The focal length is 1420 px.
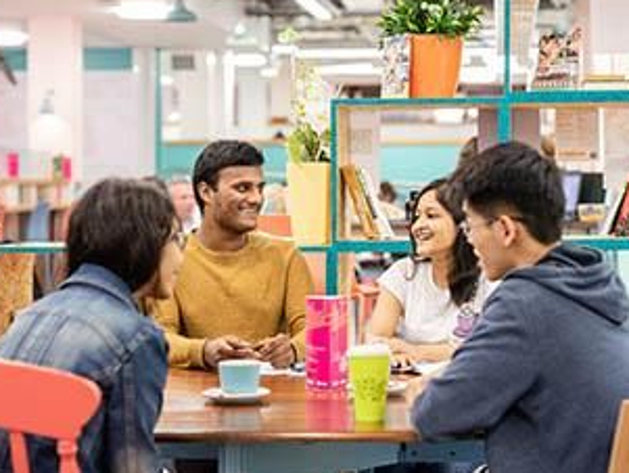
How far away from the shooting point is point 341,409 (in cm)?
298

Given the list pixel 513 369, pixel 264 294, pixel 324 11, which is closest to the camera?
pixel 513 369

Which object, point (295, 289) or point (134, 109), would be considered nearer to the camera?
point (295, 289)

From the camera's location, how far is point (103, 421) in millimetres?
2442

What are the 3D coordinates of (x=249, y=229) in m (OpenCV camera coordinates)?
(-0.18, -0.02, 3.94)

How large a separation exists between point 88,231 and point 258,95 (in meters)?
18.3

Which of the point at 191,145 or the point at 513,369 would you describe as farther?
the point at 191,145

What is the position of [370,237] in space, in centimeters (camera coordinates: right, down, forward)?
(18, 0, 443)

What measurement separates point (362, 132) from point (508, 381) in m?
2.20

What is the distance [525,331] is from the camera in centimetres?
249

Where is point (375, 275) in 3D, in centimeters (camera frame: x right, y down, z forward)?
(40, 26, 948)

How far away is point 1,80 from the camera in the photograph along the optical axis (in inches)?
730

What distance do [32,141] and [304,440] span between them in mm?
11573

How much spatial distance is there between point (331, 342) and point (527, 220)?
0.72 meters

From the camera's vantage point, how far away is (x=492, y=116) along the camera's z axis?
4.59 meters

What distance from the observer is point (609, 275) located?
8.55ft

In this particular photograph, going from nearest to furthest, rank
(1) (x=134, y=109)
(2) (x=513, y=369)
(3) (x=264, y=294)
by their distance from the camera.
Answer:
(2) (x=513, y=369), (3) (x=264, y=294), (1) (x=134, y=109)

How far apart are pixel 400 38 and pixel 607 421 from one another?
2.12m

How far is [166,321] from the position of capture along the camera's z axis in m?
3.89

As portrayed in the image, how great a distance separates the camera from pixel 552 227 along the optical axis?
2679 mm

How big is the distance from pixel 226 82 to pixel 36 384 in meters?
17.0

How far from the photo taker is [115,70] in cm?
1742

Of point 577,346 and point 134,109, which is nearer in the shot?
point 577,346
